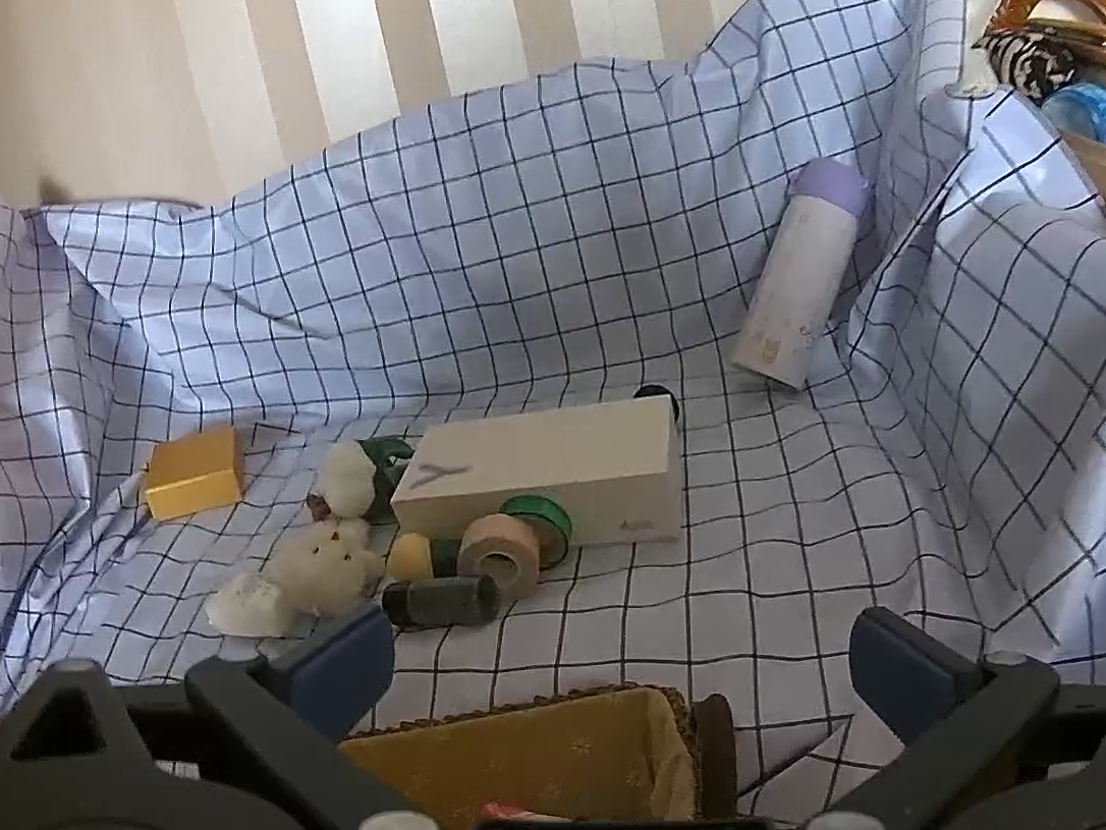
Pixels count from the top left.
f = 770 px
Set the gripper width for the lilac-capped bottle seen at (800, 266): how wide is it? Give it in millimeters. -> approximately 60 millimeters
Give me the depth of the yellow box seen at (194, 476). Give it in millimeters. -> approximately 546 millimeters
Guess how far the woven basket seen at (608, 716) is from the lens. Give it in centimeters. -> approximately 33.8 centimeters
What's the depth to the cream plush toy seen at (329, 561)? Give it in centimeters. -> approximately 42.6 centimeters
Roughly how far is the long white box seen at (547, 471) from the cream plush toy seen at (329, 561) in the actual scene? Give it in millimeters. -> approximately 143 millimeters
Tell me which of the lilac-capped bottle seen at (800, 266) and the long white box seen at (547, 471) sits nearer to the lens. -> the long white box
